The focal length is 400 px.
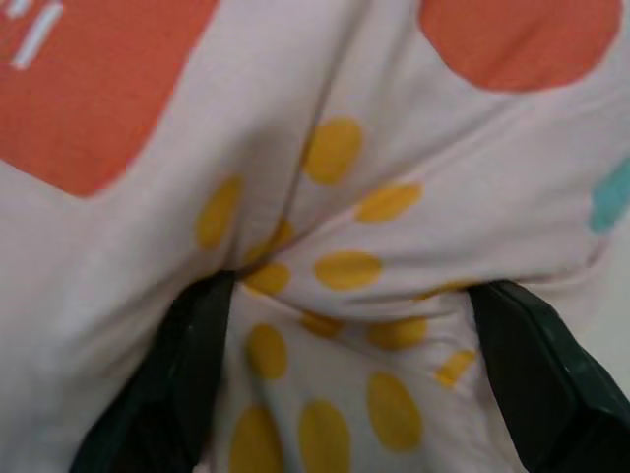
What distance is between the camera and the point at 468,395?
9.4cm

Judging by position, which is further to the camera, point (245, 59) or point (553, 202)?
point (553, 202)

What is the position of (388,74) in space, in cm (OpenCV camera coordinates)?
(1.5, -3.2, 8.2)

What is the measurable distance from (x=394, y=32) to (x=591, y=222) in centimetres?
6.6

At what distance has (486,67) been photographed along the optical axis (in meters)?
0.087

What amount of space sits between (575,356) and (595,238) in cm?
4.2

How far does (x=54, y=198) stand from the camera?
7.8cm

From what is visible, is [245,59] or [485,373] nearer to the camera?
[245,59]

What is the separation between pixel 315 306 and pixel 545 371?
47mm

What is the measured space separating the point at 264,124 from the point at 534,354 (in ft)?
0.214

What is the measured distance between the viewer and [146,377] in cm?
6.6

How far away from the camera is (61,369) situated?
0.063m

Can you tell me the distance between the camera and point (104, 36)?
83mm

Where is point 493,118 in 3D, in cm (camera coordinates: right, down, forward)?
(3.9, -2.5, 8.9)

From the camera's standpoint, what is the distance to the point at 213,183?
7.0 cm

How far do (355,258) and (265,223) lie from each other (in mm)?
22

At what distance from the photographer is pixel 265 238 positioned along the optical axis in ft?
0.295

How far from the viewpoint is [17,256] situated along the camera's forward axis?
0.241 ft

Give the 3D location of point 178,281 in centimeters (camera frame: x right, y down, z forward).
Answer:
(-2.5, 0.9, 7.5)

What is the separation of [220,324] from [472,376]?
0.060 meters
